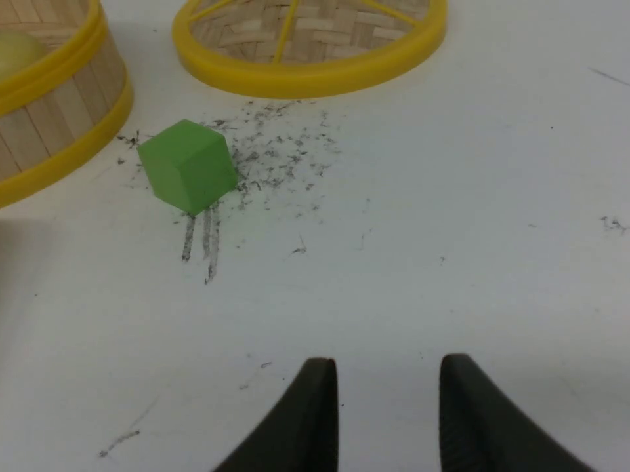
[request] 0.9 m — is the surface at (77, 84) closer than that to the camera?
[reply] Yes.
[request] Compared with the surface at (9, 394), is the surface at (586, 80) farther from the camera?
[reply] Yes.
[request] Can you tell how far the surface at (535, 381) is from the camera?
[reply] 0.232 m.
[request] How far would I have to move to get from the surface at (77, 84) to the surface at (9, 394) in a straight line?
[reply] 0.190 m.
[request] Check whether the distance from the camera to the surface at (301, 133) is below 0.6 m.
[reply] Yes.
